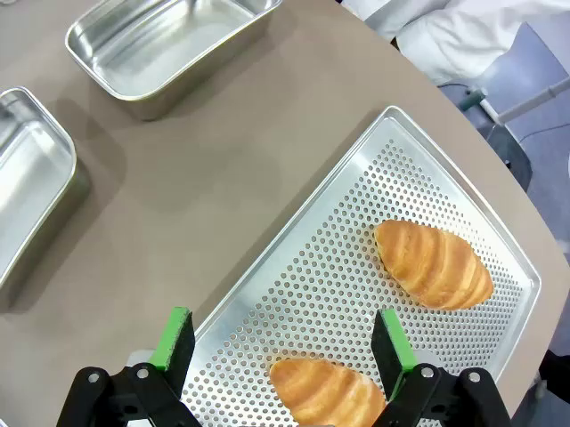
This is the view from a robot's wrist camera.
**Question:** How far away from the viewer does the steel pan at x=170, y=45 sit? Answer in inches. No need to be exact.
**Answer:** 11 inches

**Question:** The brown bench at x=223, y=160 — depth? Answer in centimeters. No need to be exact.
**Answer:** 27 centimeters

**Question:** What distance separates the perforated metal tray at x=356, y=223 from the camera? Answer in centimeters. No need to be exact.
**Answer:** 28 centimeters

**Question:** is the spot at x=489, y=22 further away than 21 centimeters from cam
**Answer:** yes

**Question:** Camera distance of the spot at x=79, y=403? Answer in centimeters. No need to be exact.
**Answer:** 7 centimeters

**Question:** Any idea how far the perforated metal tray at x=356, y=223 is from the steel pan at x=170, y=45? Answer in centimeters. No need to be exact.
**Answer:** 25 centimeters

